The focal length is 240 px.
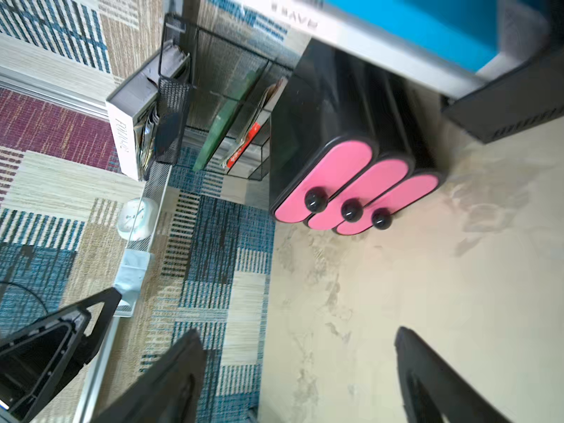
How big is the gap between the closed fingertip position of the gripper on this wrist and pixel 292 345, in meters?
0.538

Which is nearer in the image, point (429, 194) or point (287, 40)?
point (429, 194)

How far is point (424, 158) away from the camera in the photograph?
0.948ft

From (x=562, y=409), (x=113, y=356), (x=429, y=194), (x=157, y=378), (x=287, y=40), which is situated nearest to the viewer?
(x=157, y=378)

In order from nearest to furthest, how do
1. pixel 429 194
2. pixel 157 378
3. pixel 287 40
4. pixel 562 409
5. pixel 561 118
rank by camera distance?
pixel 157 378 → pixel 562 409 → pixel 561 118 → pixel 429 194 → pixel 287 40

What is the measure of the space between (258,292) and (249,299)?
1.42 inches

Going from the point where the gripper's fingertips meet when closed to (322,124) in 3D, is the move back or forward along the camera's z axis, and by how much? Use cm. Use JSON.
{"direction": "forward", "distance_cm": 16.6}

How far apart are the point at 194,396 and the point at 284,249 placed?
2.021ft

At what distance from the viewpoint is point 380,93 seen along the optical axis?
0.986ft

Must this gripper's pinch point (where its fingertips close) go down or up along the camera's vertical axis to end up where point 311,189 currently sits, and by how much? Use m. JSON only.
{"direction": "up", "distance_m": 0.076}

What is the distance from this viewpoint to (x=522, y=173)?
23.3 cm

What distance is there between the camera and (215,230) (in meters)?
0.793

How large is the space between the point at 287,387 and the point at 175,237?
491 mm

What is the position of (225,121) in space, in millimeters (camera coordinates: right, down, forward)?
(-107, -162, 466)

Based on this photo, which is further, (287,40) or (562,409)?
(287,40)

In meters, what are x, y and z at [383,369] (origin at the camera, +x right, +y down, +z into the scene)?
(0.149, 0.215, 0.339)

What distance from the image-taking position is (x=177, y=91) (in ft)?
1.405

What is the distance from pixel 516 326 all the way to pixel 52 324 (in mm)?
436

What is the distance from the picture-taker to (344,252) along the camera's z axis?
464 mm

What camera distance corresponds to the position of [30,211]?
0.618 m

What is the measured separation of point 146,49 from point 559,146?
68.9 cm

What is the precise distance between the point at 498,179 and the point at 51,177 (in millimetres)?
920

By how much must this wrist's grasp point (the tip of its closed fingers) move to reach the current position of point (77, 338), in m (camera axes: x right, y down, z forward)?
(-0.188, 0.056, 0.131)

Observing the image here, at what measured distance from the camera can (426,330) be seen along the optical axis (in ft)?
0.959

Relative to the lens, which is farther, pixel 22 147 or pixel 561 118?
pixel 22 147

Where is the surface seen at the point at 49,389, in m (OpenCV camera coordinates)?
(-0.189, 0.136, 0.210)

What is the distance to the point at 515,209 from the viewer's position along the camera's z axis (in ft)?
0.762
